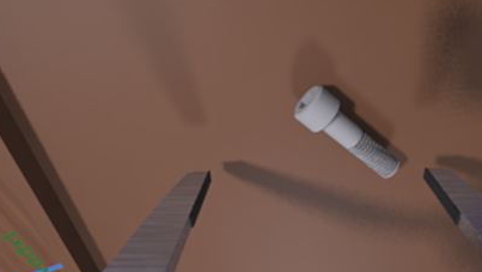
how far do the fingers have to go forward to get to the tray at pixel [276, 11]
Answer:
Close to 1.5 cm.
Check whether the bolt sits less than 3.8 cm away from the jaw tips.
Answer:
Yes.
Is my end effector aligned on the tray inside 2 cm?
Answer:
No.
